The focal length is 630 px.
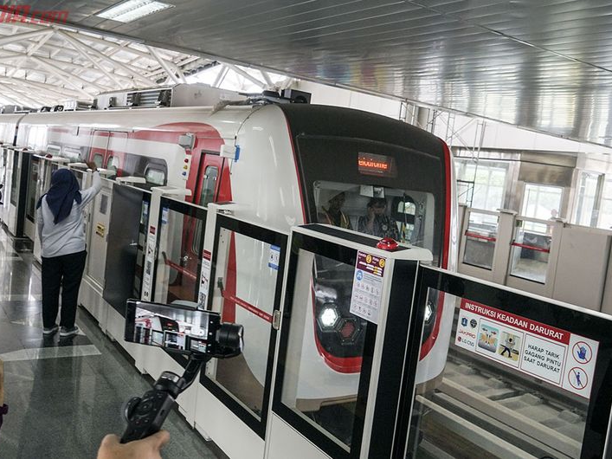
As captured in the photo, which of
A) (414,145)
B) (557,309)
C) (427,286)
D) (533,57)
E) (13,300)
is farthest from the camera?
(13,300)

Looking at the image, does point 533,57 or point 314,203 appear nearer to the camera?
point 314,203

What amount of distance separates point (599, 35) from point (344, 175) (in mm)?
2711

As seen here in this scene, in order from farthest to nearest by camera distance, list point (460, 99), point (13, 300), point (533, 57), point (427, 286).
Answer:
point (460, 99), point (13, 300), point (533, 57), point (427, 286)

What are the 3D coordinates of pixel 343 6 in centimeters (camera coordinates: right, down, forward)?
(36, -215, 605)

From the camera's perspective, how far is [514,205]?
21.1 meters

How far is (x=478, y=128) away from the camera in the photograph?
2096 cm

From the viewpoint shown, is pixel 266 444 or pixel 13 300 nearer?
pixel 266 444

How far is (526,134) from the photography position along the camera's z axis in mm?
19967

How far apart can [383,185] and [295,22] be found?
263cm

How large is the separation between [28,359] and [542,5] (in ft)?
18.8

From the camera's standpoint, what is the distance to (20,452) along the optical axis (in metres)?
4.56

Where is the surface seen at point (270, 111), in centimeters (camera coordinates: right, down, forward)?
(-30, -102, 546)

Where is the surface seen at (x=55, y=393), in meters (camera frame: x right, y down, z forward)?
(-2.17, 1.43, 5.65)

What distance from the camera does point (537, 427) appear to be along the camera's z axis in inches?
131

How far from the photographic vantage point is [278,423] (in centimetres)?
391

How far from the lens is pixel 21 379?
5890 mm

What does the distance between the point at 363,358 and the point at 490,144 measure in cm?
1897

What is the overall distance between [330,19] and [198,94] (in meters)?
2.33

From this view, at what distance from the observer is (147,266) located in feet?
20.6

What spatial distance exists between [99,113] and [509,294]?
905 cm

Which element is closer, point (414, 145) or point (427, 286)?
point (427, 286)

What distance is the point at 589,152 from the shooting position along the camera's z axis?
18925mm
